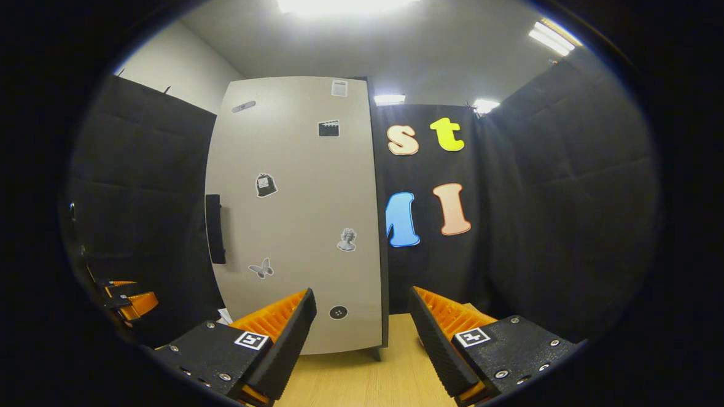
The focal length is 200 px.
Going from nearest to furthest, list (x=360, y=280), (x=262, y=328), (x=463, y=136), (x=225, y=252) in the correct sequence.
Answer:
(x=262, y=328), (x=225, y=252), (x=360, y=280), (x=463, y=136)

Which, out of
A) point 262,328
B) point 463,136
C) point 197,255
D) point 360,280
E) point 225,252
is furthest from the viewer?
point 463,136

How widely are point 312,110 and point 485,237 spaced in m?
0.972

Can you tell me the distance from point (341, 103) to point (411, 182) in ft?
2.207

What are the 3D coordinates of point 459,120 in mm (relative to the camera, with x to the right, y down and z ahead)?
(627, -609, 1036)

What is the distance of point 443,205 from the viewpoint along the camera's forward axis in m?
0.906

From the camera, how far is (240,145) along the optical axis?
0.295 meters

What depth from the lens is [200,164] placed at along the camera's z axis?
2.701ft

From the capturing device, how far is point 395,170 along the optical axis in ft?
3.217

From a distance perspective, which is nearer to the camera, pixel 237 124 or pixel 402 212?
pixel 237 124

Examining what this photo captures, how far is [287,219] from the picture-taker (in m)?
0.319

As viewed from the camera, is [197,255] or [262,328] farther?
[197,255]

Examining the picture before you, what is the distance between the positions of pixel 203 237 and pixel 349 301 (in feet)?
2.848

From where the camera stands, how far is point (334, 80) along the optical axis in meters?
0.361

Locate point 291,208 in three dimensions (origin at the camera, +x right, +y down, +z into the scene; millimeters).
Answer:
(-123, 10, 323)

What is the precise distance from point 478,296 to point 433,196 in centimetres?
66.4

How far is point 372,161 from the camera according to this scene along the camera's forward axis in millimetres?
375

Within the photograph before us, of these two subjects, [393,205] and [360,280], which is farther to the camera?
[393,205]

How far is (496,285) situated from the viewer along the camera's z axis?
0.715 meters

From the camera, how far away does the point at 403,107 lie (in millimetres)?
1100

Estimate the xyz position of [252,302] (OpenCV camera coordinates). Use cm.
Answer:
(-21.0, 21.5, 28.3)

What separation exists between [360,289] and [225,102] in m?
0.521

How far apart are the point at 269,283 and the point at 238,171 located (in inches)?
9.39
